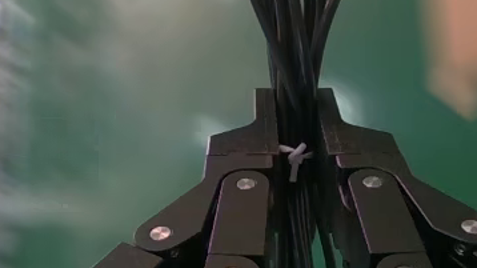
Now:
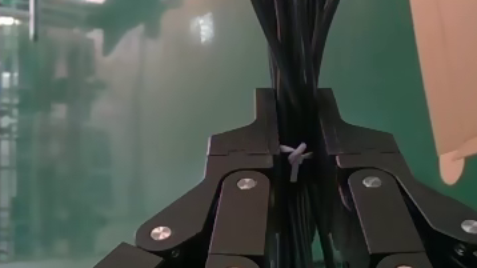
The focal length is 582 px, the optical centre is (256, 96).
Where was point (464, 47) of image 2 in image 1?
out of view
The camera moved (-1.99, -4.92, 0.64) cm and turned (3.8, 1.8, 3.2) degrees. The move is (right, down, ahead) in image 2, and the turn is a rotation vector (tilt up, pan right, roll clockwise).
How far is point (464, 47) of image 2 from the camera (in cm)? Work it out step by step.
In image 1: out of view, so can't triangulate
Depth by eye ~ 58.0 cm
